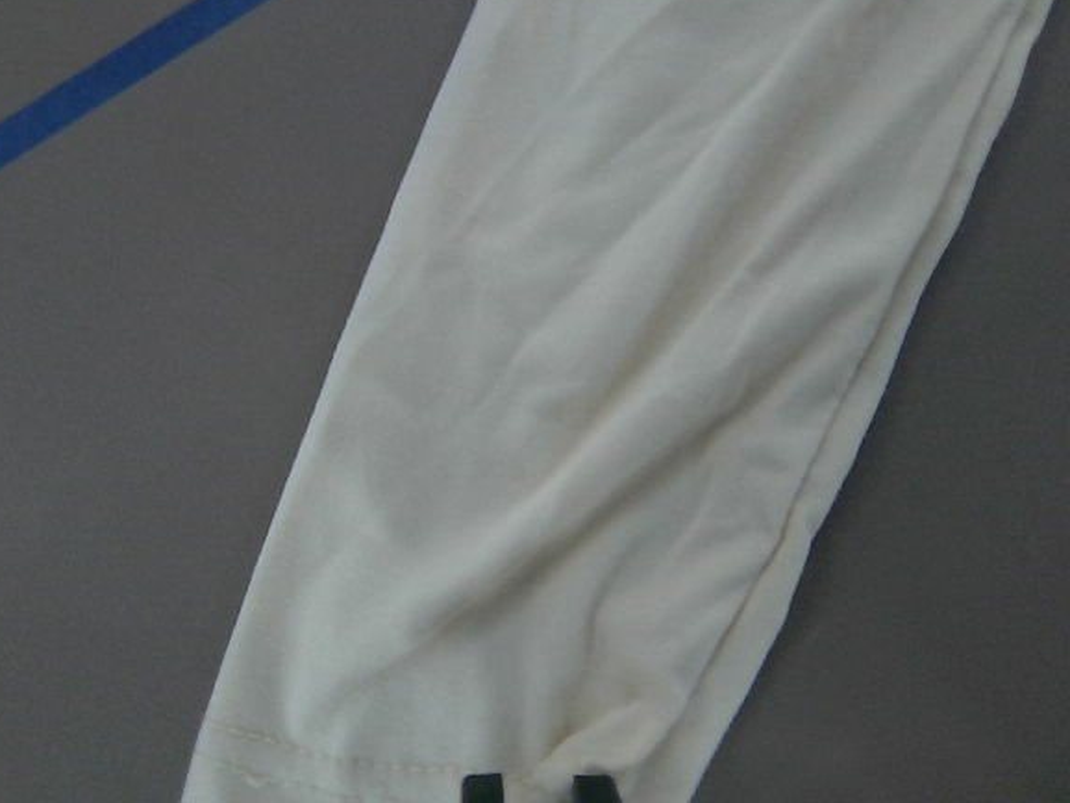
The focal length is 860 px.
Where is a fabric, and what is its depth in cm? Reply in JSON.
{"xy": [709, 132], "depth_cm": 18.2}
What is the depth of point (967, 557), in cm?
17.0
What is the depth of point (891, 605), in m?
0.170
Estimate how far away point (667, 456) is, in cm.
17.0
